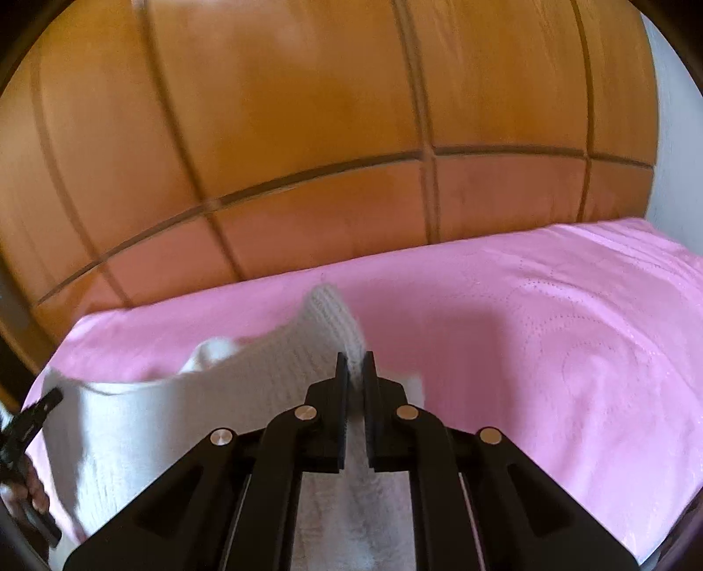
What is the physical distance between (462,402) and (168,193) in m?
0.504

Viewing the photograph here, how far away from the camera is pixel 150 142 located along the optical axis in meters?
0.279

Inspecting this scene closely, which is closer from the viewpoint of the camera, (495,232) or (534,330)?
(534,330)

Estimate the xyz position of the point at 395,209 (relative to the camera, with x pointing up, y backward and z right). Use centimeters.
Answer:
(13.2, -40.2, 7.0)

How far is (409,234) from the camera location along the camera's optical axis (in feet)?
1.430

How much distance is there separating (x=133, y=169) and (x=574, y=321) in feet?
2.282

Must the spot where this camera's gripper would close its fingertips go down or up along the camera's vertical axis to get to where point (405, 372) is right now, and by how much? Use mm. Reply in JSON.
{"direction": "down", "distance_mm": 49}

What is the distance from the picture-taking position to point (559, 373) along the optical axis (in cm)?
22.3

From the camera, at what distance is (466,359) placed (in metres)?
0.278

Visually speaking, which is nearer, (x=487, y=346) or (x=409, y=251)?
(x=487, y=346)

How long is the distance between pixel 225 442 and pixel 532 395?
0.276 m

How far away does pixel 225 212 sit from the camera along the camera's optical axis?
38.3 centimetres

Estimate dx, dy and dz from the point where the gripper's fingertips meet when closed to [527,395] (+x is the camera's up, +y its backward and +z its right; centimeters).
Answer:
(-6.5, -9.0, 17.8)

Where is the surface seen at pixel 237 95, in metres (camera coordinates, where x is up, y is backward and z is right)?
(0.255, -0.256, -0.144)

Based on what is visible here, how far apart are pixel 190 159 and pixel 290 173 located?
157mm

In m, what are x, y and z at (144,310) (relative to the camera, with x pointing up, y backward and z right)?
(-0.036, -0.523, -0.502)

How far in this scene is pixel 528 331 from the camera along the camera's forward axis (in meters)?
0.277

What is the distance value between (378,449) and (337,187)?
36.4 centimetres

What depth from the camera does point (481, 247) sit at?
16.26 inches

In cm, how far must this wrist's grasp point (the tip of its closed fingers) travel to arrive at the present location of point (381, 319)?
23.1

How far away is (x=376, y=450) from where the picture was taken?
2.63 inches

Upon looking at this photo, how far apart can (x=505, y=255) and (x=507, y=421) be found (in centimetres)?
27.5

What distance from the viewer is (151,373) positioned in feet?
1.222

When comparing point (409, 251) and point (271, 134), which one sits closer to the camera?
point (271, 134)

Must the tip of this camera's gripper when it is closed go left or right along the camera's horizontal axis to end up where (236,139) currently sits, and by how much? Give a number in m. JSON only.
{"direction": "left", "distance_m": 0.156}
